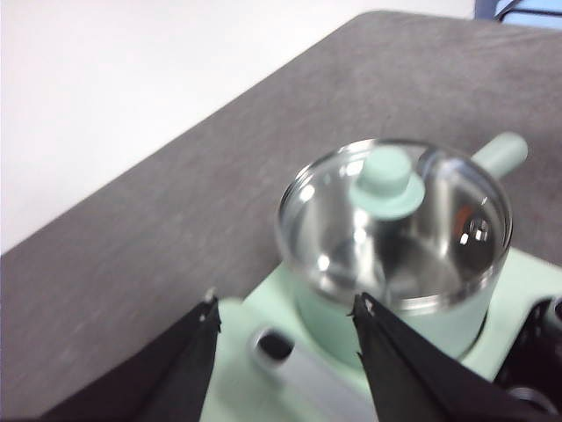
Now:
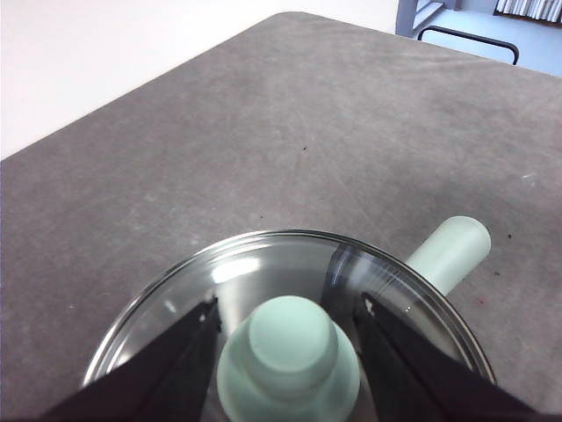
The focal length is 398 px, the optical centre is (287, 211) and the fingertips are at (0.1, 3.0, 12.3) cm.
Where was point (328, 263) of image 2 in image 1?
[416, 161]
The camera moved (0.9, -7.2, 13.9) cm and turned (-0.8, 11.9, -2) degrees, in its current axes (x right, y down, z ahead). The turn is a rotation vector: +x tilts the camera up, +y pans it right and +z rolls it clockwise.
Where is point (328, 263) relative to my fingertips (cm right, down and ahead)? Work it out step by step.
In image 1: (416, 161)
Lens distortion: small
Corrected for the turn = (416, 161) rotated by (0.8, -11.9, 2) degrees = (331, 161)
Disparity in y = 161 − 263 = -102 px
Pixels from centre = 161 − 211 = -50 px
Depth = (focal length × move down − pixels from centre × move ahead) ÷ disparity = (398 × (-7.2) − (-50) × 13.9) ÷ (-102) = (-2865.6 − (-695)) ÷ (-102) = -2170.6 ÷ (-102) = 21.3 cm
Right of the camera = (x − centre x) × depth ÷ focal length = (328 − 287) × 21.3 ÷ 398 = 2.2 cm
Down from the camera = (y − centre y) × depth ÷ focal length = (263 − 211) × 21.3 ÷ 398 = 2.8 cm
From the fingertips = (right, down, depth) − fingertips = (2.2, 2.8, 21.3) − (0.1, 3.0, 12.3) = (2.1, -0.2, 9.0) cm
Between the fingers? no
